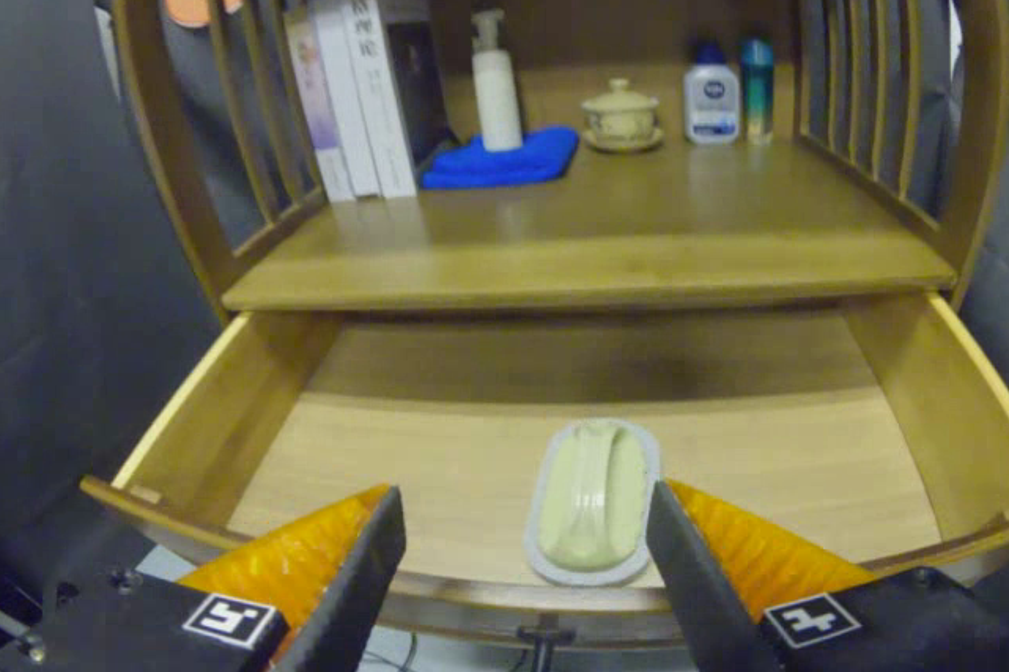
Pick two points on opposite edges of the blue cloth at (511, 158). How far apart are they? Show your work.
Real size ≈ 15.2 cm
Edge pixels: (427, 171), (573, 150)
Size in the image = sqrt((573 - 427)^2 + (171 - 150)^2) = 148 px
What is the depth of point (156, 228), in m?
0.91
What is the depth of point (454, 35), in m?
0.52
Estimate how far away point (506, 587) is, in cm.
14.1
